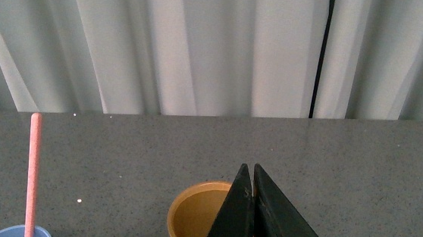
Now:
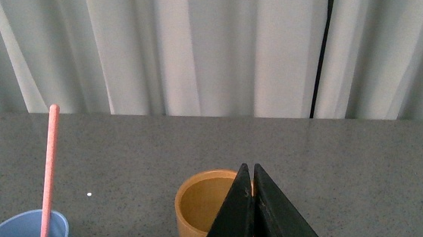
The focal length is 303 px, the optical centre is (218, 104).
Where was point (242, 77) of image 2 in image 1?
[239, 76]
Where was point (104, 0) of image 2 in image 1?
out of view
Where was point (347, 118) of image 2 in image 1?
[347, 118]
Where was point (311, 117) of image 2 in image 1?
[310, 117]
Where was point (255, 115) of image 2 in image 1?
[253, 115]
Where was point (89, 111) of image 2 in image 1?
[81, 110]
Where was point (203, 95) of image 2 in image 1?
[199, 95]
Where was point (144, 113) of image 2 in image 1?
[138, 112]
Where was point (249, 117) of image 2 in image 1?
[246, 117]
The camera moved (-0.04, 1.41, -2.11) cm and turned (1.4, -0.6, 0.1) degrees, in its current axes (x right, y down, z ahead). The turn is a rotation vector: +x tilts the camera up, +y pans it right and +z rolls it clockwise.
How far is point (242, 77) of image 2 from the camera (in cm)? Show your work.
Same point in image 1: (239, 76)
Lens distortion: small
With the camera's turn undone = (239, 76) rotated by (-1.4, 0.6, -0.1) degrees = (242, 83)
Shift in y = 83 − 77 = 6 px, too small to triangulate
Depth by eye ≈ 63.4 cm
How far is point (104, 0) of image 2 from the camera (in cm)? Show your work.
Same point in image 1: out of view, so can't triangulate
Depth by eye ≈ 52.7 cm
